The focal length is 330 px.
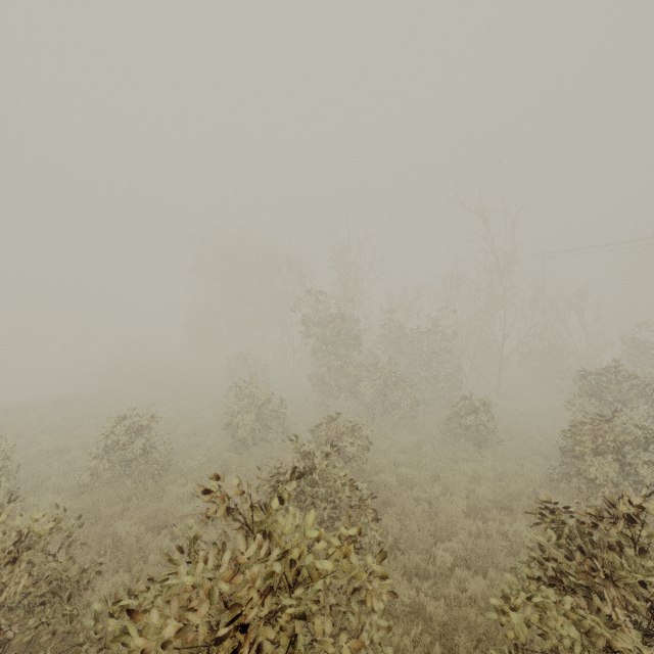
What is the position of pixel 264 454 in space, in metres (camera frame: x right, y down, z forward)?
(-2.30, 4.65, 11.95)

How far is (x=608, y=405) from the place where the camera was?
36.0 feet

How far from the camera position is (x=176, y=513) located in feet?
23.8

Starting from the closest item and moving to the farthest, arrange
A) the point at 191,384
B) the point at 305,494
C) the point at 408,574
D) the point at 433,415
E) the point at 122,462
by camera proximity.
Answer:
the point at 305,494, the point at 408,574, the point at 122,462, the point at 433,415, the point at 191,384

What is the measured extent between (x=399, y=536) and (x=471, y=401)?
26.1 ft

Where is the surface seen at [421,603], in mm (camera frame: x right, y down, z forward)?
(1595, 4666, 5520)

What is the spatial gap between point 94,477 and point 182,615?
853cm

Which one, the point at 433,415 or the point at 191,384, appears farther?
the point at 191,384

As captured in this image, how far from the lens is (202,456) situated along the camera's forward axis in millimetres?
11523

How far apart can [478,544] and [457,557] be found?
60 cm

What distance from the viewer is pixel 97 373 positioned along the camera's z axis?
2898cm

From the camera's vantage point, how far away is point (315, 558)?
3025 millimetres

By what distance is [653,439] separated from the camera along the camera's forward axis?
291 inches

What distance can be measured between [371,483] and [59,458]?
10.1 metres

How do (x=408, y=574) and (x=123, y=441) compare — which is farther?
(x=123, y=441)

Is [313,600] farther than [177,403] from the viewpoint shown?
No

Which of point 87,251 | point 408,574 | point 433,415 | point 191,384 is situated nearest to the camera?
point 408,574

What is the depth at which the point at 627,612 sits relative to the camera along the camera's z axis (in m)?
3.23
